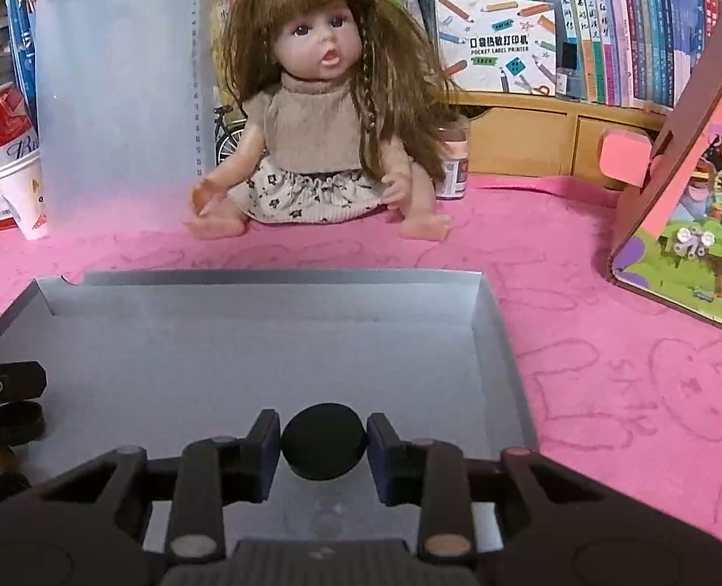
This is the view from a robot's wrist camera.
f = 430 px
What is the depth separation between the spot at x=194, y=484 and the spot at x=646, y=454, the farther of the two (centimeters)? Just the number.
9.9
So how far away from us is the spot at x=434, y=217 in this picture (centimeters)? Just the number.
31.7
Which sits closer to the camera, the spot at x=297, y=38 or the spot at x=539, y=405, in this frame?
spot at x=539, y=405
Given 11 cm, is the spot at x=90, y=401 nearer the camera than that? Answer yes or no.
No
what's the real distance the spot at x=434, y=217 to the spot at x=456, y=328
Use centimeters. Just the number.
10.7
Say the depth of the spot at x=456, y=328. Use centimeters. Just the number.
24.0
